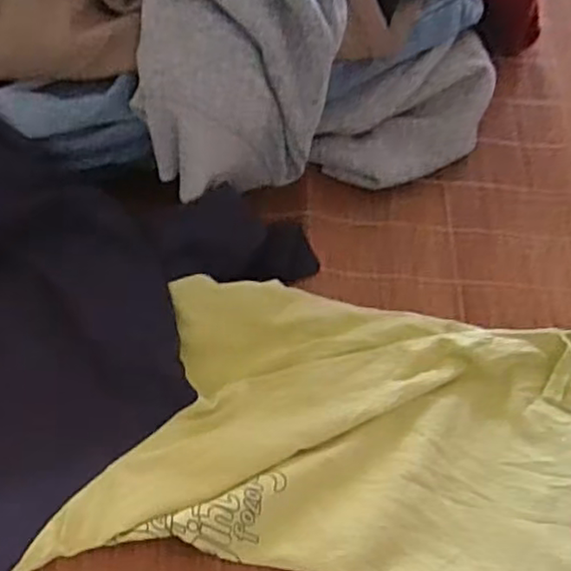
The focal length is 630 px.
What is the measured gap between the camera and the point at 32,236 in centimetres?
43.8

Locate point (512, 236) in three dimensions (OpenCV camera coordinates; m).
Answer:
(0.178, -0.030, 0.613)

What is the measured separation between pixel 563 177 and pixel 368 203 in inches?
7.23

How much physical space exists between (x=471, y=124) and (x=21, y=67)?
378 mm

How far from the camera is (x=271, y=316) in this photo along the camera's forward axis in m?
0.49

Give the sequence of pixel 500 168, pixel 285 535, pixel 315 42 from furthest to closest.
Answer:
pixel 500 168, pixel 315 42, pixel 285 535

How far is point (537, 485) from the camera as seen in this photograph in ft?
1.60

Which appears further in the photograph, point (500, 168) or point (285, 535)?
point (500, 168)

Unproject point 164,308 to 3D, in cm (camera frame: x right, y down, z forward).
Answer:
(-8.9, 1.8, 45.6)

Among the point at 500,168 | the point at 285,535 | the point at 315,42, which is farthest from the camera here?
the point at 500,168

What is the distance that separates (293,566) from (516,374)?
229mm

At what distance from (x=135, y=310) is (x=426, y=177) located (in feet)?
0.96

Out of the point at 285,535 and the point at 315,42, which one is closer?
the point at 285,535

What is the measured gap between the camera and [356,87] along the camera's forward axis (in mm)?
574

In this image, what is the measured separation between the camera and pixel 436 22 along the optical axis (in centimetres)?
60.0

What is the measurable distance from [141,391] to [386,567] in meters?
0.21

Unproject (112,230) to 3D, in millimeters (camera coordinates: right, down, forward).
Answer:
(-124, -37, 449)

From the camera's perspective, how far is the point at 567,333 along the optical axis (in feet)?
1.76

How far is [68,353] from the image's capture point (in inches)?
16.77

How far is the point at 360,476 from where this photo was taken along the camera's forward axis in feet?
1.47

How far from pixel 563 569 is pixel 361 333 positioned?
8.41 inches

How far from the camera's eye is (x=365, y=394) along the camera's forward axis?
1.585 ft
